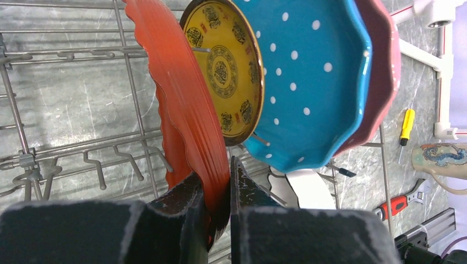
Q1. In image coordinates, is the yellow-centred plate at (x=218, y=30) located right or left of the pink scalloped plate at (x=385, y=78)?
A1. Left.

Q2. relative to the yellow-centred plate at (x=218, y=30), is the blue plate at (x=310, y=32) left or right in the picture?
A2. Right.

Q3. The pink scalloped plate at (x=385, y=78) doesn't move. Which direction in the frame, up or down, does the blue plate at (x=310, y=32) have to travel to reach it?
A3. Down.

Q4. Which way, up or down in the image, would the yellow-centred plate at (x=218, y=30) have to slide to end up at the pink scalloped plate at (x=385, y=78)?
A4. Down.

